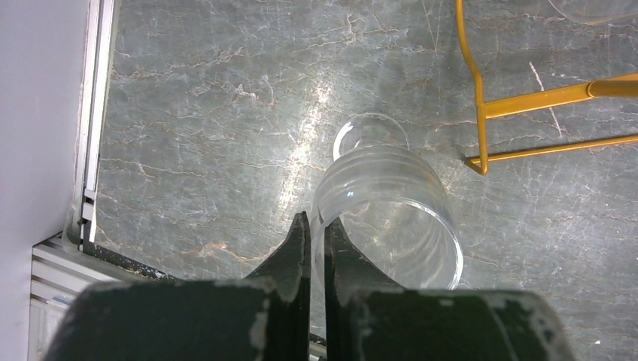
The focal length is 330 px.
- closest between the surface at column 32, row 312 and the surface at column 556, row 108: surface at column 556, row 108
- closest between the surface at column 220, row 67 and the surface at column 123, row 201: surface at column 220, row 67
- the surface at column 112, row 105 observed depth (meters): 0.317
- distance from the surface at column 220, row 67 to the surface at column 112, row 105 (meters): 0.120
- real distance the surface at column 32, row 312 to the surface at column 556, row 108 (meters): 0.627
